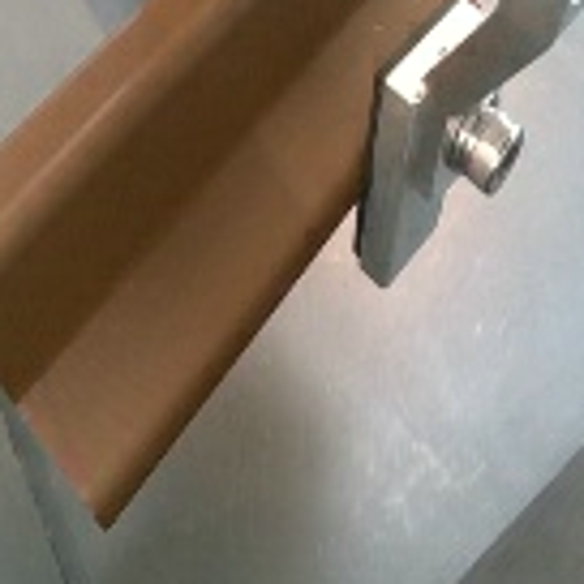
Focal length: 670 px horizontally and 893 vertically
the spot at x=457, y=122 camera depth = 11 cm.
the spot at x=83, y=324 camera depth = 11 cm.
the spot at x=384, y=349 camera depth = 23 cm.
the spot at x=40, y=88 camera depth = 27 cm.
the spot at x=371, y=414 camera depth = 22 cm.
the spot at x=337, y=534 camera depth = 20 cm.
